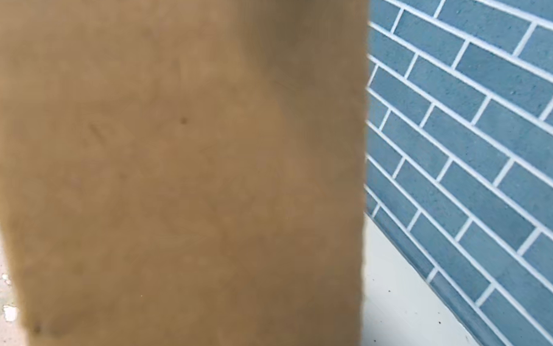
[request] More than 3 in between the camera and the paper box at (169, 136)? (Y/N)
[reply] N
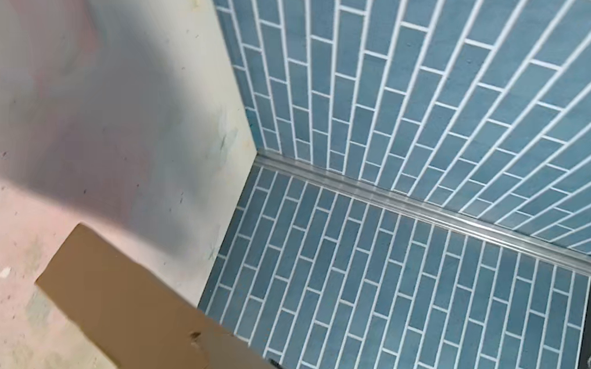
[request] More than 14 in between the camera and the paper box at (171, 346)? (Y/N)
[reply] N
